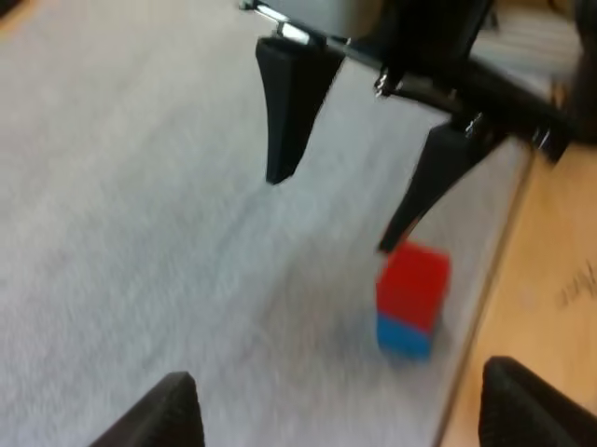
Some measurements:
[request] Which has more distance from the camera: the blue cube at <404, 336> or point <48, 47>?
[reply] point <48, 47>
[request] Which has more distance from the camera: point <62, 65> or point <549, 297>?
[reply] point <62, 65>
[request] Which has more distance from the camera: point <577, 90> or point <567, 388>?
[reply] point <577, 90>
